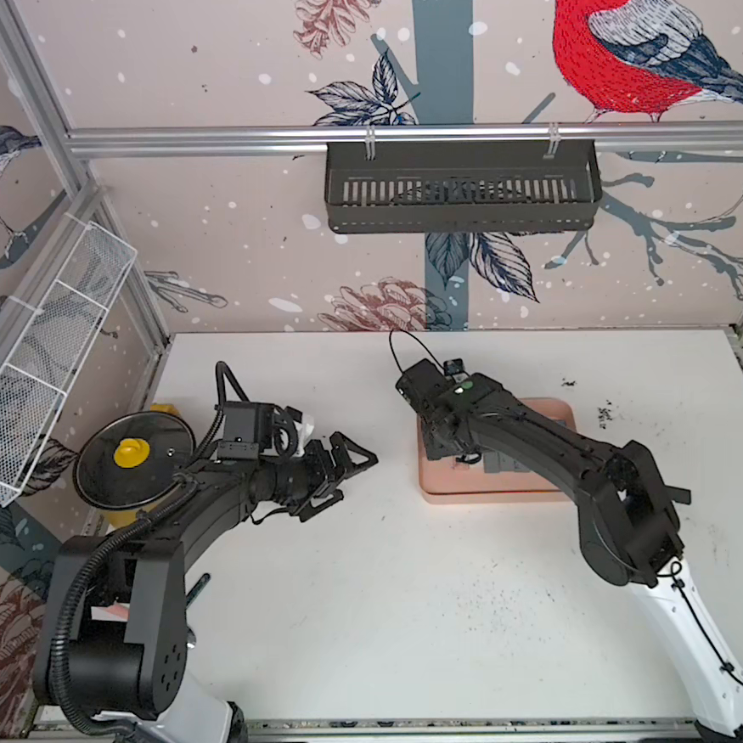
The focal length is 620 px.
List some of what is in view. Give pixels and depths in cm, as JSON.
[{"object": "black hanging wire basket", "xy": [395, 192], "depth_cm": 107.6}, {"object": "yellow electric cooking pot", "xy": [127, 463], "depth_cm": 88.4}]
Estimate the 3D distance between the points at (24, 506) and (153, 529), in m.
0.49
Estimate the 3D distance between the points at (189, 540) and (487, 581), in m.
0.49
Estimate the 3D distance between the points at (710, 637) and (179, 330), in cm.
106.7
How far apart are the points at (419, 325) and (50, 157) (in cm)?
68.3
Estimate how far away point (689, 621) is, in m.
0.64
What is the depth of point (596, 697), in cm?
83.0
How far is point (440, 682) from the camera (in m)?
0.83
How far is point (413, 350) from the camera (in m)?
0.96
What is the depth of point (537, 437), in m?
0.69
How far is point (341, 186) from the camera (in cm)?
95.5
